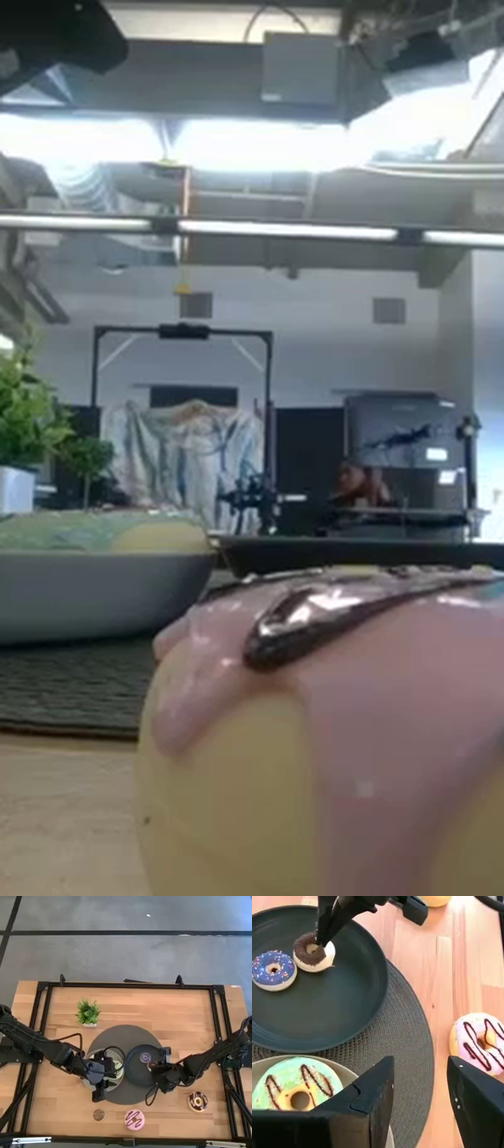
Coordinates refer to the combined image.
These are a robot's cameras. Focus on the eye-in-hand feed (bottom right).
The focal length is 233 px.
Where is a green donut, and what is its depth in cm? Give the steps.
Position in the image: (296, 1086)
Edges: (256, 1083), (342, 1083)
Size in pixels = 342 − 256 = 86 px
Real size ≈ 7.6 cm
Distance = focal length × real size ÷ size in pixels = 233 × 7.6 ÷ 86 = 20.6 cm
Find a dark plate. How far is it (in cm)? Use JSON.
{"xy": [328, 1003], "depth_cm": 28.4}
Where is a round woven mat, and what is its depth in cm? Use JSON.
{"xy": [407, 1060], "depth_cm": 28.3}
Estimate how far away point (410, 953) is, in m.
0.35
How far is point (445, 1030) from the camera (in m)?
0.31
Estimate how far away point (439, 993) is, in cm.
33.3
